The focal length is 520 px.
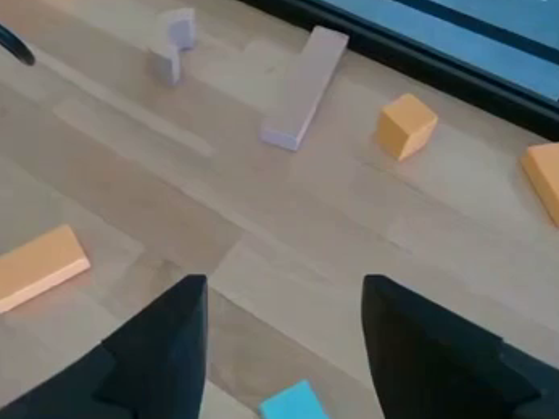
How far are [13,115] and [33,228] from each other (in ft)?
0.347

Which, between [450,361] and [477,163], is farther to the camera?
[477,163]

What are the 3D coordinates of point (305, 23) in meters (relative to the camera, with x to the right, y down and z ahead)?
(0.022, -0.161, 0.456)

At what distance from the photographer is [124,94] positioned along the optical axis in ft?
1.342

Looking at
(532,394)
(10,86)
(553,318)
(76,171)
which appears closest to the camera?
(532,394)

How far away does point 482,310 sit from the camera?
0.335 m

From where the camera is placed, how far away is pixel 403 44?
434 millimetres

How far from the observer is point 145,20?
45.6cm

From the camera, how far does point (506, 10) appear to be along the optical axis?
179.2 centimetres

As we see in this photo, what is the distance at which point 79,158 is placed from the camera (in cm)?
37.4

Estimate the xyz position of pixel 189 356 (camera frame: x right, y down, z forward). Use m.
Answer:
(-0.014, 0.023, 0.080)

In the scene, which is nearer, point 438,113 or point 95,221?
point 95,221

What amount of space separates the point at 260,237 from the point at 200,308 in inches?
10.39

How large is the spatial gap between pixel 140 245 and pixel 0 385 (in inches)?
4.59

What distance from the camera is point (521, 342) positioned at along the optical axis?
1.069 ft

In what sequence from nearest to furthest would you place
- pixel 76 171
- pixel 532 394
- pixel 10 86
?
1. pixel 532 394
2. pixel 76 171
3. pixel 10 86

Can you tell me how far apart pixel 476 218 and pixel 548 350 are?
0.313 feet

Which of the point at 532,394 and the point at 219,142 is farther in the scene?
the point at 219,142

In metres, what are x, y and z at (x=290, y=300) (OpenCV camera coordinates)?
(0.007, 0.057, 0.330)

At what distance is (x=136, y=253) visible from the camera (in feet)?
1.111

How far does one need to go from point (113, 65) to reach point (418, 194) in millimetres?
263

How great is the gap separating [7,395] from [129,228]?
0.409 feet

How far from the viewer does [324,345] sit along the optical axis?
0.316 m
